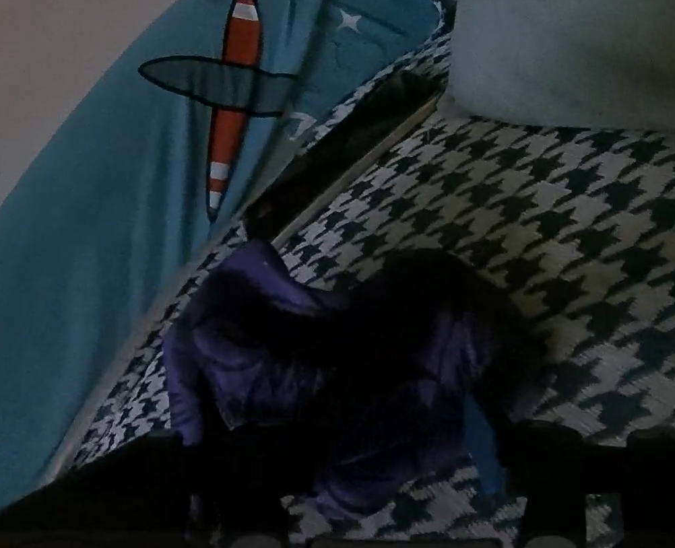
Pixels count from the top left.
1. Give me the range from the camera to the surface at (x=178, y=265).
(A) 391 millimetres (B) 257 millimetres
(A)
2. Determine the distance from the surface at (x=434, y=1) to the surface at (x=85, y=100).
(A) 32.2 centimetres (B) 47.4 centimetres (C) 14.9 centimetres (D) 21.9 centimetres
(A)
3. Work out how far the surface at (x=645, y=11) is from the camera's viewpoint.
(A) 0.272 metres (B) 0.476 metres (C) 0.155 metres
(C)
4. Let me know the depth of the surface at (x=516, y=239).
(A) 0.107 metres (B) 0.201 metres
(B)
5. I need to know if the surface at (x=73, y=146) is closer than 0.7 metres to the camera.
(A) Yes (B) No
(A)
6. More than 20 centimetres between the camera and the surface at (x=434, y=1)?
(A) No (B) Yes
(B)
